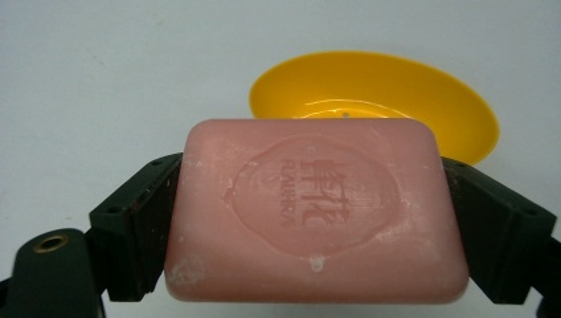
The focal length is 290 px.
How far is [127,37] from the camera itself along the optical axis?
0.947 ft

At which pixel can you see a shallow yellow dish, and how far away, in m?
(377, 100), 0.179 m

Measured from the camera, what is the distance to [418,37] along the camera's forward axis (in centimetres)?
23.8

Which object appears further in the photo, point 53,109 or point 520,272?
point 53,109

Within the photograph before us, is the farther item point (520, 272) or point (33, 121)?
point (33, 121)

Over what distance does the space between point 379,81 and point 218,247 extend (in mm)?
144

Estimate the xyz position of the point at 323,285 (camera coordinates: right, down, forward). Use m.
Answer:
(0.010, 0.029, 0.066)

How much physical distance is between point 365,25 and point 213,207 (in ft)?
0.78

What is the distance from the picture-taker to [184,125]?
232 mm

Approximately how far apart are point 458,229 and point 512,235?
13mm

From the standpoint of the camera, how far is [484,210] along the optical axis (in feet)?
0.23

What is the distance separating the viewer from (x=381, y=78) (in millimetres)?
171

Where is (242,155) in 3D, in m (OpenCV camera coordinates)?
(-0.010, -0.001, 0.080)

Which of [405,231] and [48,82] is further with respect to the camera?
[48,82]

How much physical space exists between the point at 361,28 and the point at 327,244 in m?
0.23

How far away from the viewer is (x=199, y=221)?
73mm

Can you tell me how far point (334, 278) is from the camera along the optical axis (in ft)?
0.22

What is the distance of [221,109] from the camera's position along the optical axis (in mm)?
233
